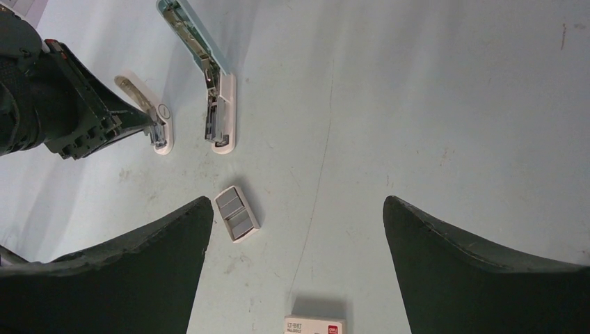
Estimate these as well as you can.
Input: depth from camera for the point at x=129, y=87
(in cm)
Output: About 36.8 cm
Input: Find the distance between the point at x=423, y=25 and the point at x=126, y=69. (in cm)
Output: About 43.1 cm
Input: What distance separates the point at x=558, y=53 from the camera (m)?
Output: About 0.257 m
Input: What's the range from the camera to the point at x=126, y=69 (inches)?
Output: About 18.4 in
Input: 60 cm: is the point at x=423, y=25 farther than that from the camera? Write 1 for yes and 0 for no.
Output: 0
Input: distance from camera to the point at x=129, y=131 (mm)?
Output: About 319 mm
